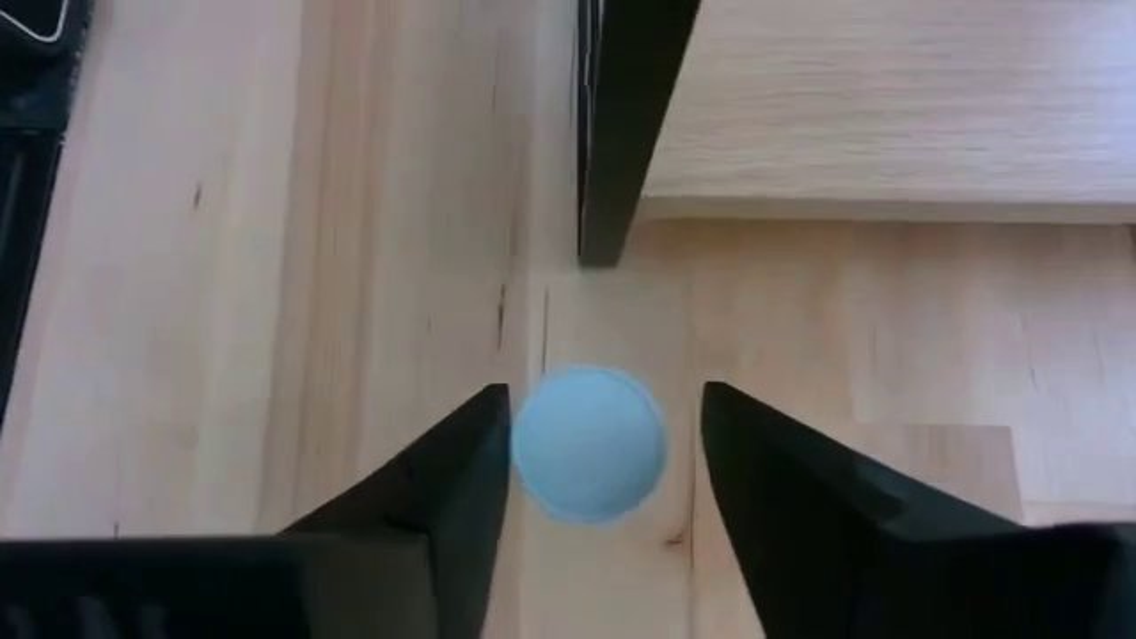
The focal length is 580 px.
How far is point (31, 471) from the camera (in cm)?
15.4
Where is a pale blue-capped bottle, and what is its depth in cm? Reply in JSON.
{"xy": [590, 444], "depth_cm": 9.5}
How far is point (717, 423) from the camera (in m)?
0.097
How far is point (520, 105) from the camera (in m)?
0.177
